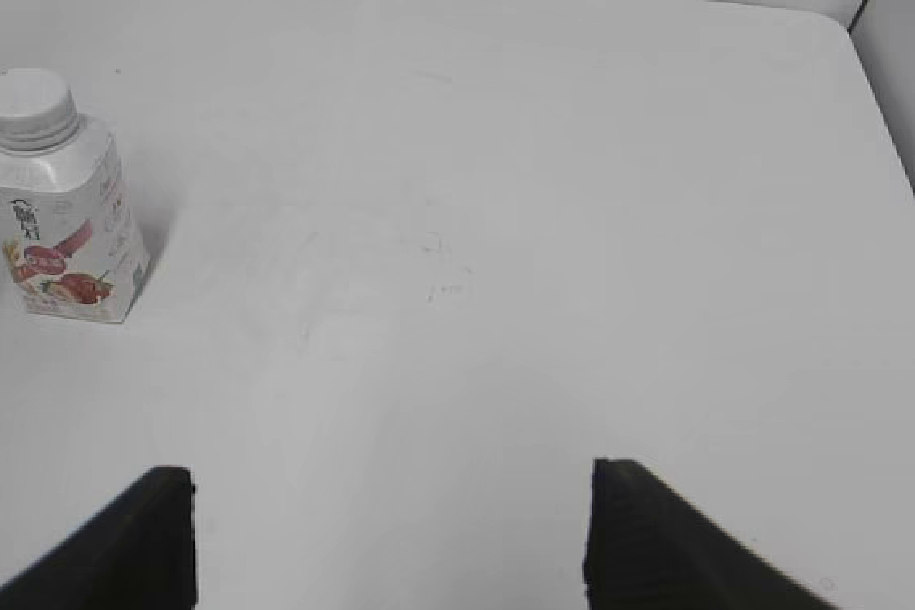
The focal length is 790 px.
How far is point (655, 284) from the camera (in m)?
0.471
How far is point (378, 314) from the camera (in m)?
0.447
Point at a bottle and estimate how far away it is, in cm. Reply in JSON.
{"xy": [44, 169], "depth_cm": 35.8}
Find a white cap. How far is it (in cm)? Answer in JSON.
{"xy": [26, 108], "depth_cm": 34.6}
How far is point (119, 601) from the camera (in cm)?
9.0
